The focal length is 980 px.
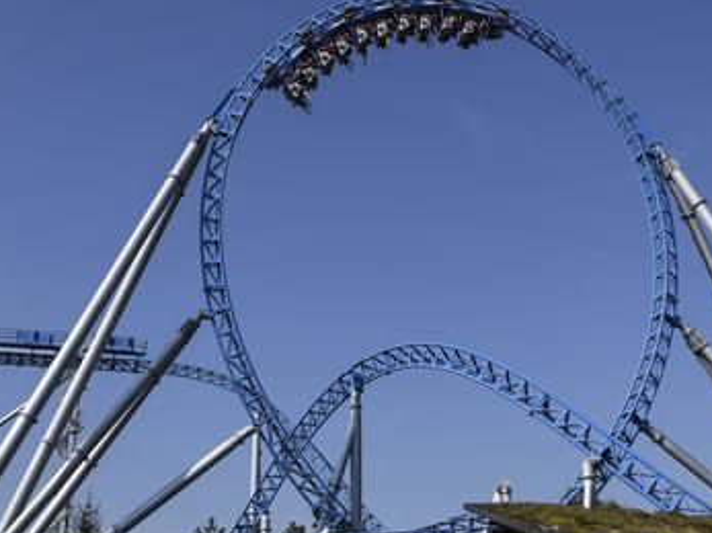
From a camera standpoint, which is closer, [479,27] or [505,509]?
[505,509]

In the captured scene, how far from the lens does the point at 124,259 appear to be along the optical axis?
2050cm

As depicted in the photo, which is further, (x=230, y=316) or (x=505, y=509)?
(x=230, y=316)

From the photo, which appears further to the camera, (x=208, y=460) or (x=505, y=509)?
(x=208, y=460)

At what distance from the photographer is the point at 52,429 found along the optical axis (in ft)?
60.8

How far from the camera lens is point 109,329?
802 inches

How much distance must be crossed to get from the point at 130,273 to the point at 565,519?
14.1 metres

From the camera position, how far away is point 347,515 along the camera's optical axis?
24883 mm

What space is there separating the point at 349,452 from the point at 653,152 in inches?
417

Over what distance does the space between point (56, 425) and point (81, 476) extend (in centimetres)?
272

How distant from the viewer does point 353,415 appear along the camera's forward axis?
86.3 ft

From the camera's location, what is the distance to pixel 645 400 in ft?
73.7

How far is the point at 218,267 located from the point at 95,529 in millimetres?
13648

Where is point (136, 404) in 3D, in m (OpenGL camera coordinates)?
(-5.24, -3.30, -23.11)

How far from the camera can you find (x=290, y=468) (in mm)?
24969

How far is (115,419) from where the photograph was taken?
73.5ft

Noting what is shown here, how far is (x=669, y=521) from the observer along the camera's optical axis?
30.7ft

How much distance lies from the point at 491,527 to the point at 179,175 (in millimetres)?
14321

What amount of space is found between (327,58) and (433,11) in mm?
2934

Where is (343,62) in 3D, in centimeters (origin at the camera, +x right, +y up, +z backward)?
(-31, 490, -2396)

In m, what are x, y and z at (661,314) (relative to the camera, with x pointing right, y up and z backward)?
(6.93, -1.11, -22.75)
